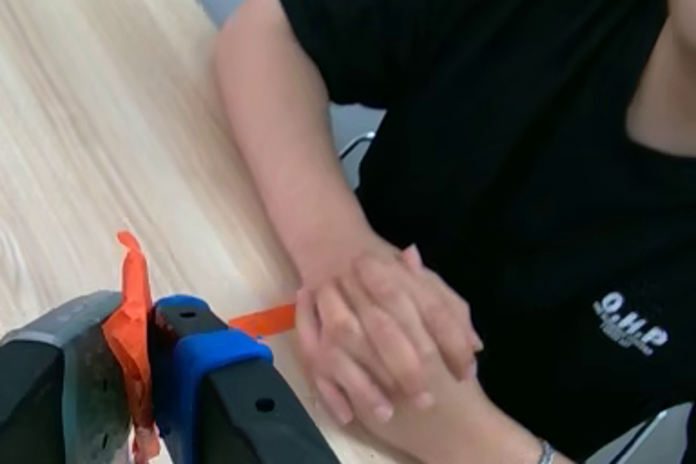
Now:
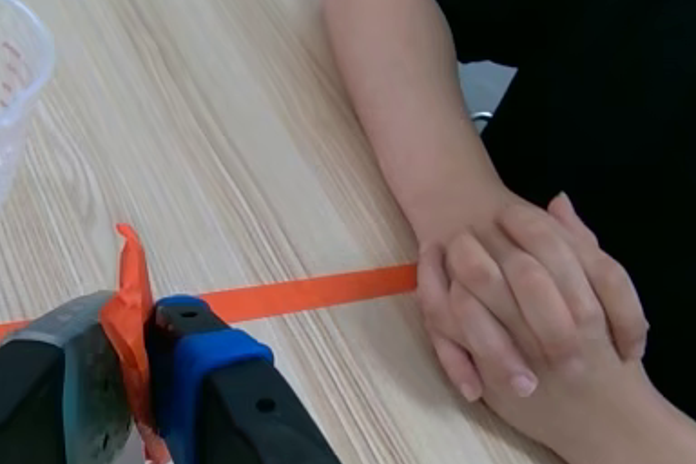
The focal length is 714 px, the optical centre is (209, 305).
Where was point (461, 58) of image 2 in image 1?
[334, 103]
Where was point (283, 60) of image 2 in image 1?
[181, 116]
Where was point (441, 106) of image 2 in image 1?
[318, 161]
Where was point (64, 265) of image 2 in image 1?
out of view
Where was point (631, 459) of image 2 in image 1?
[472, 461]
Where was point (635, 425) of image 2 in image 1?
[473, 433]
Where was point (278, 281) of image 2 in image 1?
hidden
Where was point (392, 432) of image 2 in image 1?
hidden
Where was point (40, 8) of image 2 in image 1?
out of view
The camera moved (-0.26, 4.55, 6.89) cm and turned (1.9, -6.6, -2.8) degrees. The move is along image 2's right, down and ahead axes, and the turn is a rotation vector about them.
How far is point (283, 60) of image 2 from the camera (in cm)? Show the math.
In image 1: (181, 116)
Lens distortion: small
With the camera's turn undone = (181, 116) rotated by (-1.9, 6.6, 2.8) degrees = (272, 142)
Parallax in y = 142 - 60 = 82 px
Pixels from centre = 142 - 305 = -163 px
Depth = (focal length × move down - pixels from centre × move ahead) / parallax = (714 × 4.55 - (-163) × 6.89) / 82 = (3248.7 - (-1123.07)) / 82 = 4371.77 / 82 = 53.3 cm
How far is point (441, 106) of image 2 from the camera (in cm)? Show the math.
In image 1: (318, 161)
Lens distortion: small
With the camera's turn undone = (318, 161) rotated by (-1.9, 6.6, 2.8) degrees = (410, 190)
Parallax in y = 190 - 106 = 84 px
Pixels from centre = 190 - 305 = -115 px
Depth = (focal length × move down - pixels from centre × move ahead) / parallax = (714 × 4.55 - (-115) × 6.89) / 84 = (3248.7 - (-792.35)) / 84 = 4041.05 / 84 = 48.1 cm
